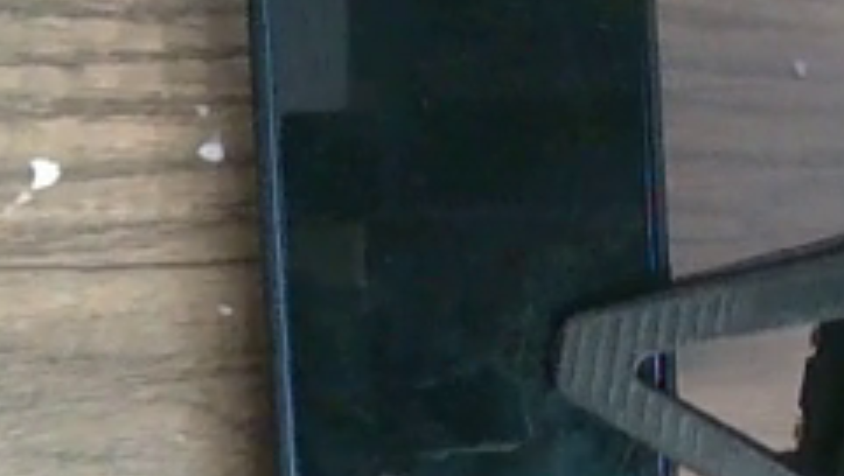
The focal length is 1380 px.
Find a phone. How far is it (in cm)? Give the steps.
Position in the image: (457, 106)
Opposite edges: (270, 312), (648, 290)
Apparent size = √((648 − 270)² + (312 − 290)²) = 379 px
Physical size ≈ 7.3 cm
Distance = focal length × physical size / apparent size = 1380 × 7.3 / 379 = 26.6 cm
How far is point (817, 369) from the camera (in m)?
0.279
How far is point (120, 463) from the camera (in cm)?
24.4
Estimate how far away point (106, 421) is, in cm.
24.3
